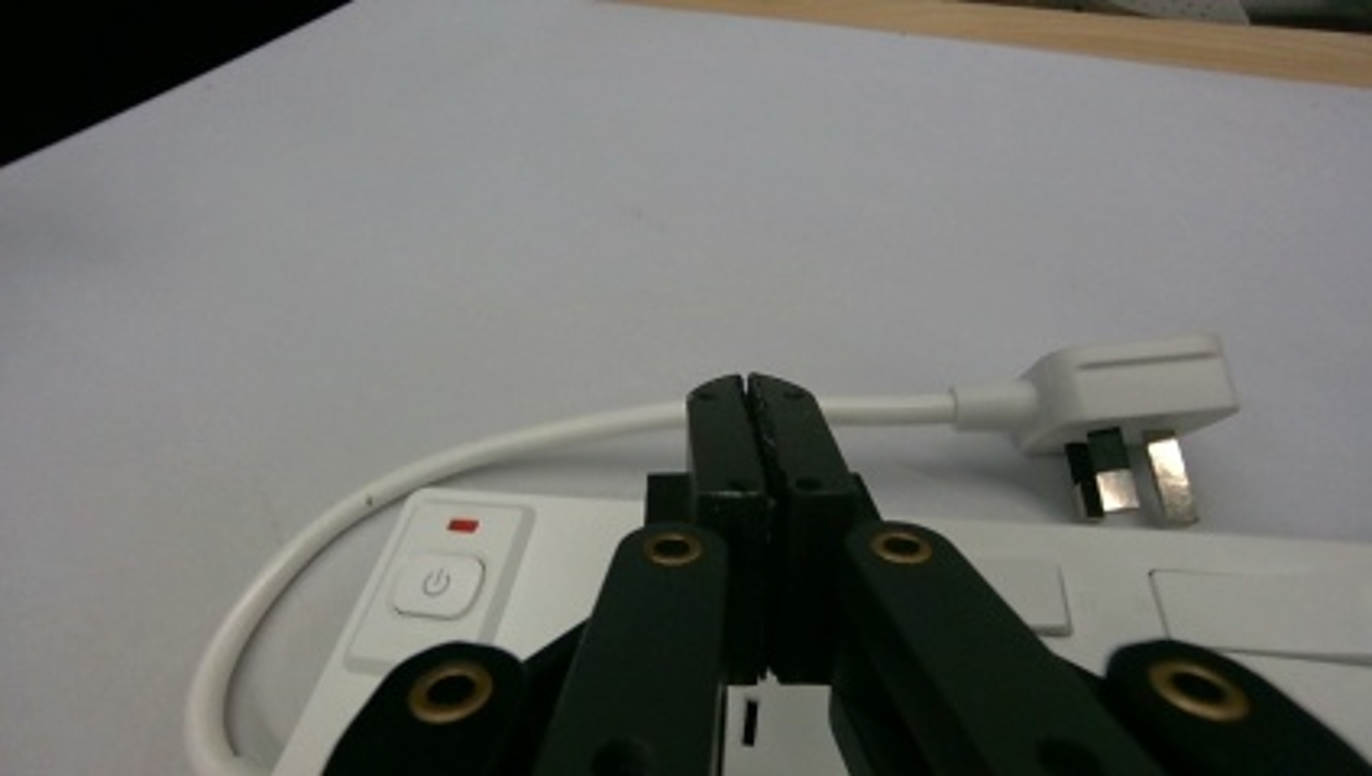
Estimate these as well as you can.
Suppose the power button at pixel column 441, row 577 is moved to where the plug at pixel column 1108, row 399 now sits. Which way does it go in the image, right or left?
right
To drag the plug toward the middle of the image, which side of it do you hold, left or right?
left
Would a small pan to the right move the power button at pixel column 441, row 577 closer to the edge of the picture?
yes
